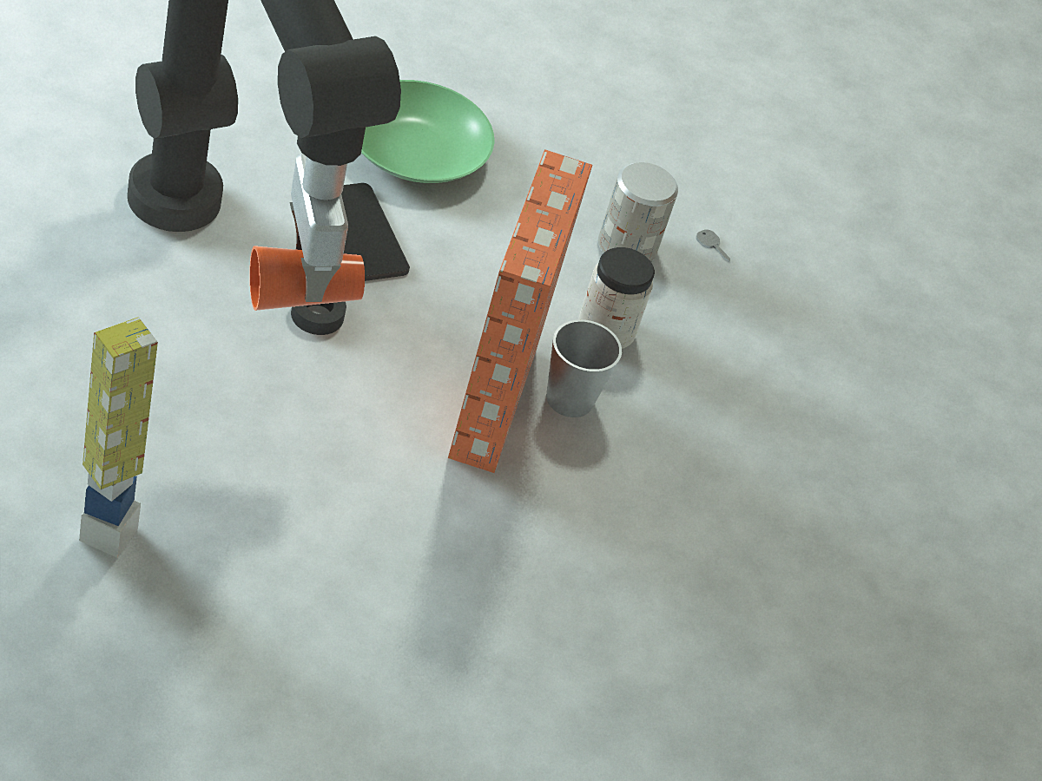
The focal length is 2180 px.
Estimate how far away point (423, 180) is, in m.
2.600
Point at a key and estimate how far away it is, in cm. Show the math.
Pixel: (710, 241)
Edges: (699, 230), (729, 260)
Span in the image = √((729 - 699)² + (260 - 230)²) = 42 px
Physical span ≈ 5.5 cm
Distance = focal length · physical span / span in the image = 2180 · 5.5 / 42 = 285.5 cm
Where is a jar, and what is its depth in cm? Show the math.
Pixel: (619, 292)
Edges: (606, 326), (633, 249)
Span in the image = √((633 - 606)² + (326 - 249)²) = 82 px
Physical span ≈ 9.3 cm
Distance = focal length · physical span / span in the image = 2180 · 9.3 / 82 = 247.2 cm
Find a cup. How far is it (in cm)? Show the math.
Pixel: (580, 365)
Edges: (578, 417), (590, 321)
Span in the image = √((590 - 578)² + (417 - 321)²) = 97 px
Physical span ≈ 10.7 cm
Distance = focal length · physical span / span in the image = 2180 · 10.7 / 97 = 240.5 cm
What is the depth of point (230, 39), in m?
2.758
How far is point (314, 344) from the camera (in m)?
2.433
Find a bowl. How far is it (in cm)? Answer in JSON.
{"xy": [431, 135], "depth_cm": 270.5}
